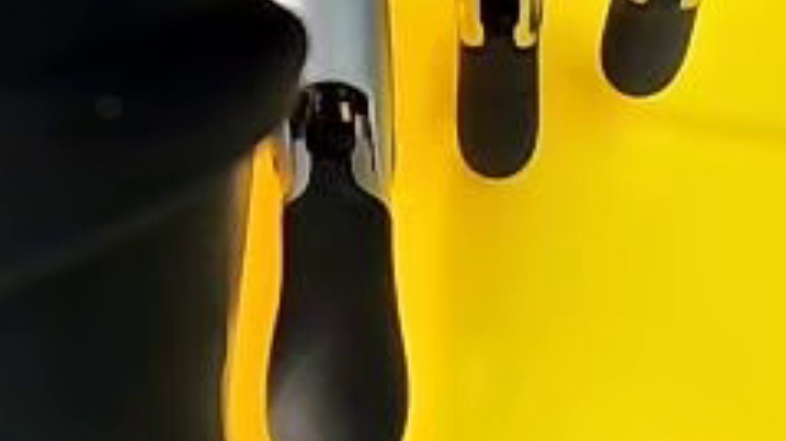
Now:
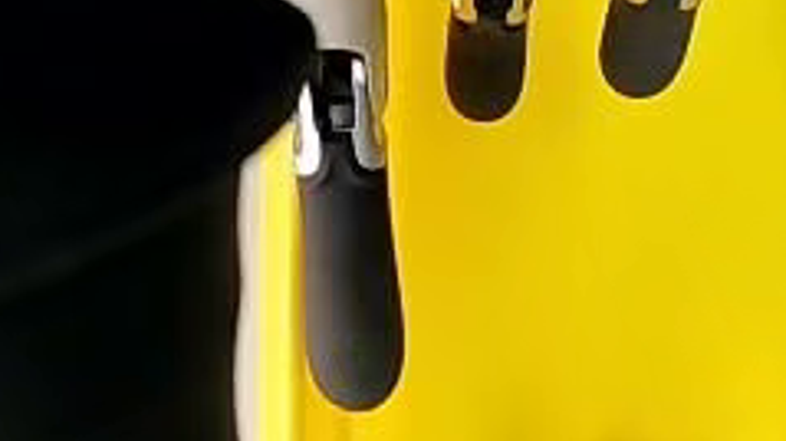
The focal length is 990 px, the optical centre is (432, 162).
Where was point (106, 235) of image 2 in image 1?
on the gripper
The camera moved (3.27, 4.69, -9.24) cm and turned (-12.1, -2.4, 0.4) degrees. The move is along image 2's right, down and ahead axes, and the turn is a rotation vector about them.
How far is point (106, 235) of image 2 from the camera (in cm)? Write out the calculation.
Match in image 1: it moves with the camera, so can't triangulate
Estimated depth ≈ 5.4 cm
